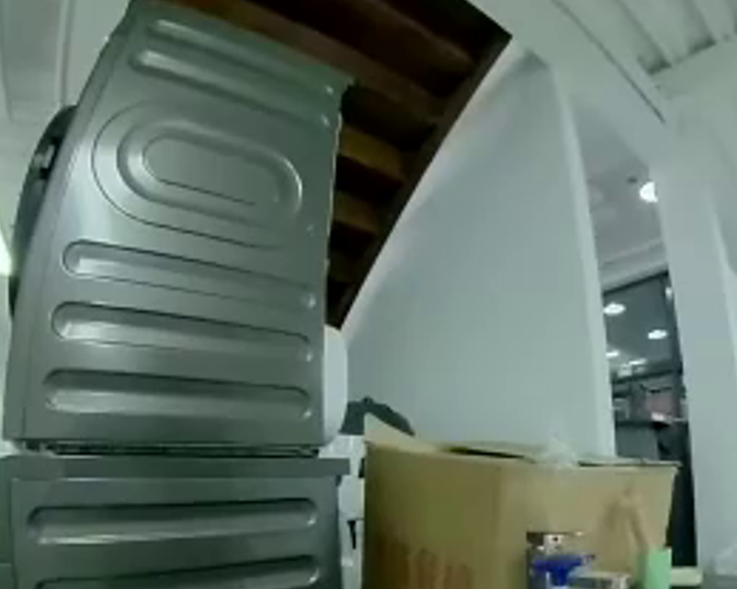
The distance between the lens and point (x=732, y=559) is 82.3 cm.
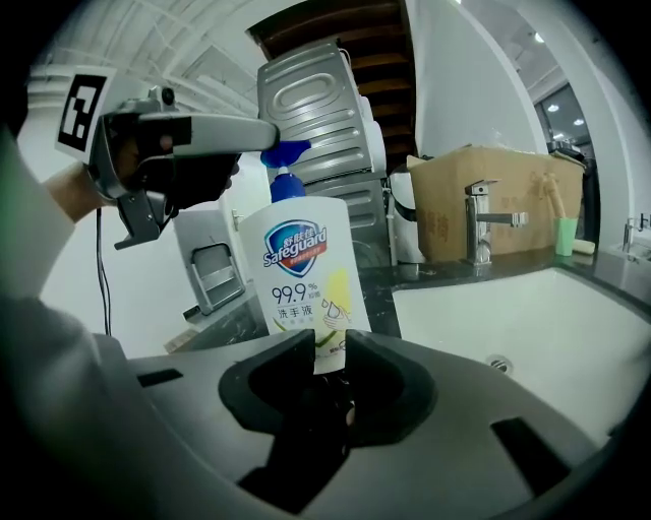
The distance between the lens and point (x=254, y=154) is 250.3 cm.
